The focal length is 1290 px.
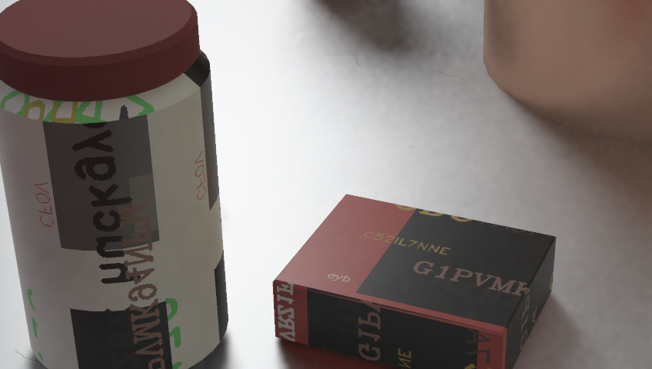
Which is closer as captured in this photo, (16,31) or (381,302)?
(16,31)

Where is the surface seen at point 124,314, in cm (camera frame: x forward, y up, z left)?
(43.4, -4.4, 6.8)

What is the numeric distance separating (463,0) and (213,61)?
164 mm

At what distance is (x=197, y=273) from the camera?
44.3 centimetres

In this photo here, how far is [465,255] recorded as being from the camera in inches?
18.84

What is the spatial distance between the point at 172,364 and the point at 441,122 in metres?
0.23

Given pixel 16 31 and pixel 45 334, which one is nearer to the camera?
pixel 16 31

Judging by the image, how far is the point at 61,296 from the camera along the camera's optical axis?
1.422ft

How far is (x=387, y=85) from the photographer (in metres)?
0.67

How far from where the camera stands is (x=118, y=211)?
16.30 inches

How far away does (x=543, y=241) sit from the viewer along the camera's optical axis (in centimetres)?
48.6

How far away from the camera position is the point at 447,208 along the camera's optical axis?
55.9 cm

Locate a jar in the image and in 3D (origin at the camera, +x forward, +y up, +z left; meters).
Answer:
(112, 182), at (0.409, 0.001, 0.068)

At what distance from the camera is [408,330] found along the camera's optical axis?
0.45m

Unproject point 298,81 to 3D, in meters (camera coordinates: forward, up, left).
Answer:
(0.674, 0.054, 0.014)

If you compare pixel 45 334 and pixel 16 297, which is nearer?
pixel 45 334

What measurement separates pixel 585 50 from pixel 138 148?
26.9cm

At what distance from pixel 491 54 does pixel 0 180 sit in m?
0.26
